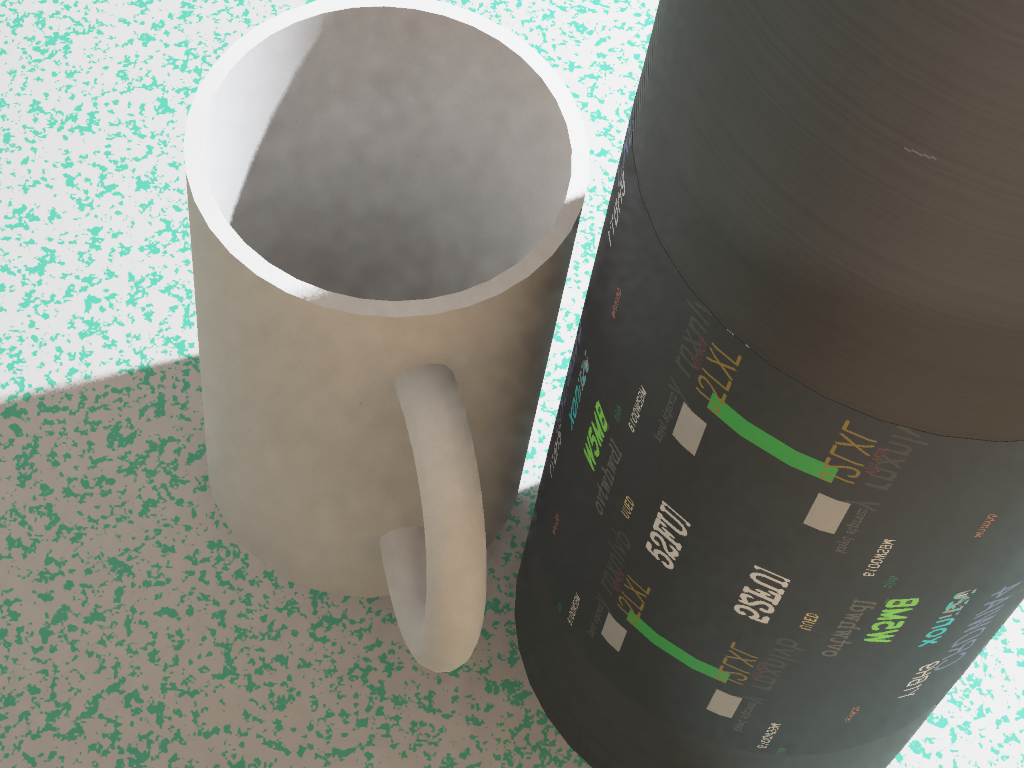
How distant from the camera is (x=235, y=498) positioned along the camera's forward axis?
14.78 inches

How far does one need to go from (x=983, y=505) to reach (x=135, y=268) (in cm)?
22.7

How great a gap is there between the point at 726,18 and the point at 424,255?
185 mm

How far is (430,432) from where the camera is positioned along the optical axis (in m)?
0.303

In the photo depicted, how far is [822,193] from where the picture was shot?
0.695 ft

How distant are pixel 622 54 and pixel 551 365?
93 millimetres

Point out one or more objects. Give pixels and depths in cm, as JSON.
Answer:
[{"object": "mug", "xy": [386, 209], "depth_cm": 38.0}]

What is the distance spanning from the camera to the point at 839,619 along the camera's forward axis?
11.26 inches

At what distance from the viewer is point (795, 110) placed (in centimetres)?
20.7

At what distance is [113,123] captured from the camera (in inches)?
17.39

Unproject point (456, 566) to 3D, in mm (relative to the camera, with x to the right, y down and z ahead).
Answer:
(-9, 29, 305)

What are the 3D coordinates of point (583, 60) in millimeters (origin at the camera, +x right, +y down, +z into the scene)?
(18, -80, 466)

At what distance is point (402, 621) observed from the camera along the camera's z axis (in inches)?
13.88

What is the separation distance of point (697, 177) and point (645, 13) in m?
0.254

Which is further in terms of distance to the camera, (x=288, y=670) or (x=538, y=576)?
(x=288, y=670)

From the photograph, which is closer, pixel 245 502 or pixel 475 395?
pixel 475 395

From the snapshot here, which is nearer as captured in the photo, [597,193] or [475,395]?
[475,395]

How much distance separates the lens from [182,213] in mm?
431
